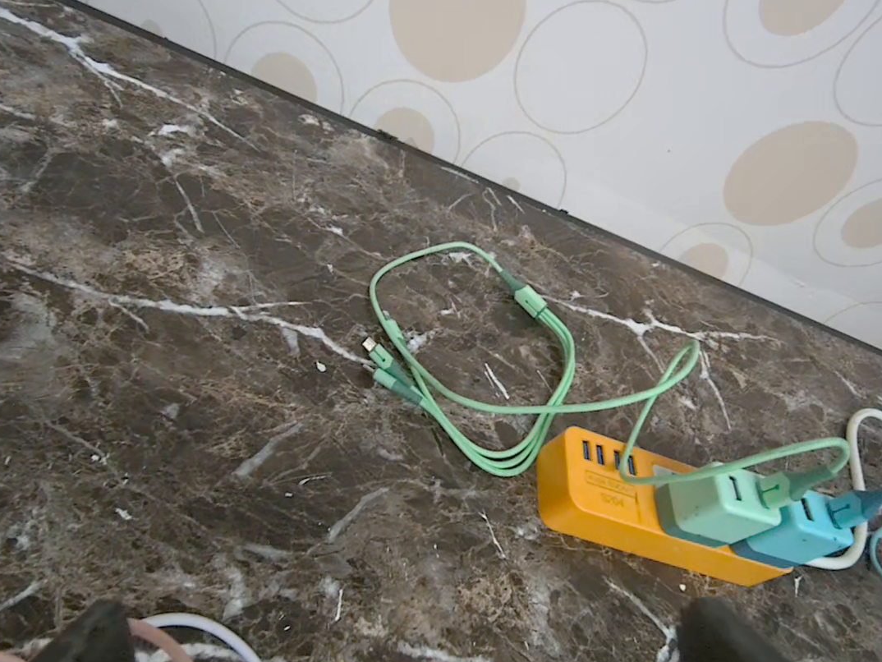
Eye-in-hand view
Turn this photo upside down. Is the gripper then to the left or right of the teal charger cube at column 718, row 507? Right.
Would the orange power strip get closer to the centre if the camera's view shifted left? No.
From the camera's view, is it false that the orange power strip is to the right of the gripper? No.
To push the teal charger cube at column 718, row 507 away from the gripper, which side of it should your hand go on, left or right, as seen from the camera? Left.
